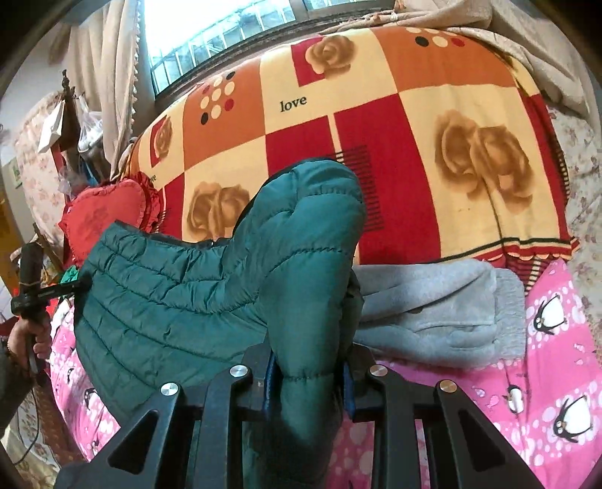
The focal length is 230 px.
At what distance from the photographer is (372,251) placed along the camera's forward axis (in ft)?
1.15

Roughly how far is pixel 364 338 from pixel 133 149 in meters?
0.96

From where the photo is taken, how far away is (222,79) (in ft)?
1.38

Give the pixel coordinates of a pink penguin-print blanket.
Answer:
(546,357)

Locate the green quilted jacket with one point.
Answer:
[188,286]

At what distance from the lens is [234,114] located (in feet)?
1.37

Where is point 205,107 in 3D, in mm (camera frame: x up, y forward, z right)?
(402, 444, -244)

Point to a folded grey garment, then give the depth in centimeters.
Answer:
(433, 320), 26.3 centimeters

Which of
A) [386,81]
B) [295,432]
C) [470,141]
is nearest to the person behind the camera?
[295,432]

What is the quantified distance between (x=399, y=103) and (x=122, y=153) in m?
0.96

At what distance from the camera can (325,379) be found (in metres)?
0.08

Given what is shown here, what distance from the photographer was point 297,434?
0.07 m

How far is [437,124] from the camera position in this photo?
0.894ft

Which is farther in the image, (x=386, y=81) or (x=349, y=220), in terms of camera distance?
(x=386, y=81)

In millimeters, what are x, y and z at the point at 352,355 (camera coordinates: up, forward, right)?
(-36, 89, 20)

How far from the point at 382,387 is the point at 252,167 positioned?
17.47 inches

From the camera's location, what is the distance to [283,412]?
0.08 metres

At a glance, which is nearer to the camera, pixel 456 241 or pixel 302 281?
pixel 302 281

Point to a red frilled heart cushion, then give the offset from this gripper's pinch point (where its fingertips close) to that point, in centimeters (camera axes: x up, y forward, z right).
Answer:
[105, 214], offset (20.9, 41.8, -65.1)

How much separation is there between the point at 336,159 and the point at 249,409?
376mm

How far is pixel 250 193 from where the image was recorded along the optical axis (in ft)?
1.41
